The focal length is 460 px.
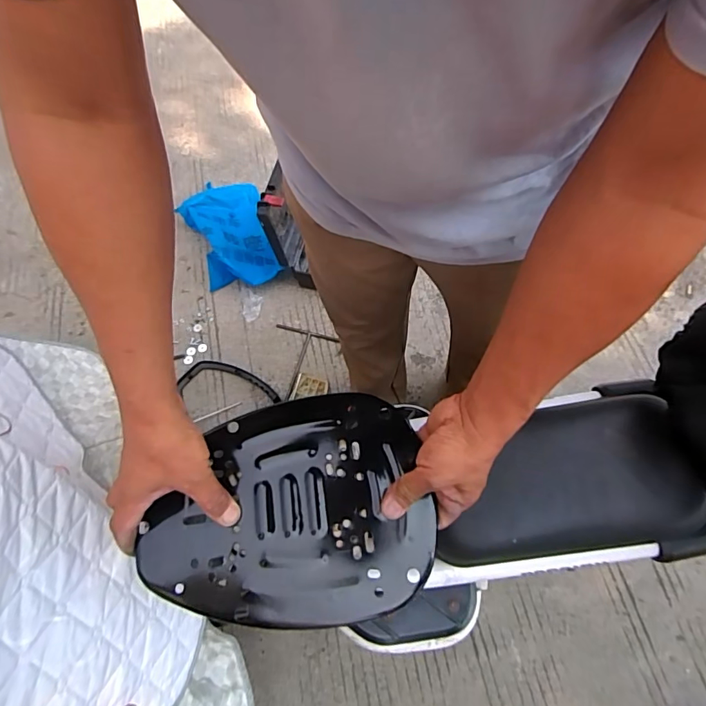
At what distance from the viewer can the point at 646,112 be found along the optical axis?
0.238 meters

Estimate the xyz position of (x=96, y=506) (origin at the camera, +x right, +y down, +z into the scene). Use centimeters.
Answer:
(-32.4, 19.5, 58.7)

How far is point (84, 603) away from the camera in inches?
21.26

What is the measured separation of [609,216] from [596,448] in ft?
1.119

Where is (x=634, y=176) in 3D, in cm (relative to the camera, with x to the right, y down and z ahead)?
(15.4, -9.7, 25.4)

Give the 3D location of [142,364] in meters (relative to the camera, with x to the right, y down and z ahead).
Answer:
(-0.173, 0.010, 0.381)

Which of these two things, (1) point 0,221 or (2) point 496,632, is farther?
(1) point 0,221

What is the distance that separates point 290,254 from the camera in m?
1.285

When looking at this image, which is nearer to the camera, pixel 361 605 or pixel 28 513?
pixel 361 605

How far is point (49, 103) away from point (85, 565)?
0.510 meters

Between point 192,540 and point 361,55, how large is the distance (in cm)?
43.6

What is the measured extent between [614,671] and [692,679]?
15.5 centimetres

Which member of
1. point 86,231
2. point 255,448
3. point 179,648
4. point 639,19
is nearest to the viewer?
point 639,19

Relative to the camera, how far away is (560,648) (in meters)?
0.988

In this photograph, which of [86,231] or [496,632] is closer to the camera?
[86,231]

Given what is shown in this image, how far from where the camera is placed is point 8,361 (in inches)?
30.67

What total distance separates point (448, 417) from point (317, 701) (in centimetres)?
82.0

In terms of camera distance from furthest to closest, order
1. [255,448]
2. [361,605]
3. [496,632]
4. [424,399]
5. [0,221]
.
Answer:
[0,221]
[424,399]
[496,632]
[255,448]
[361,605]

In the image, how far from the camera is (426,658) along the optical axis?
97.0 cm

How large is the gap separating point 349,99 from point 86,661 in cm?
62.8

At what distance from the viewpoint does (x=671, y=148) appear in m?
0.232

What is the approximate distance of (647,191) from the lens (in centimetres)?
25.2

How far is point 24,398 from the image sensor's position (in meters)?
0.751
